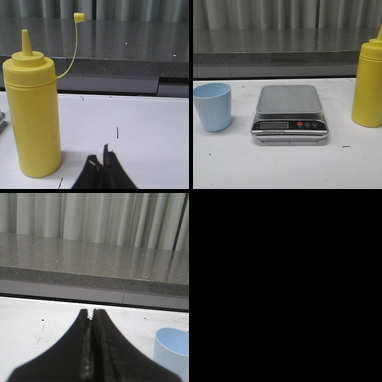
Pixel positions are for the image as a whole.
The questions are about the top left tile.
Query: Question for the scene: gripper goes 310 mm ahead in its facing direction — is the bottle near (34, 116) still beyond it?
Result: No.
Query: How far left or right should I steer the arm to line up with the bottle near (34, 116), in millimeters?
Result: Left 84 mm.
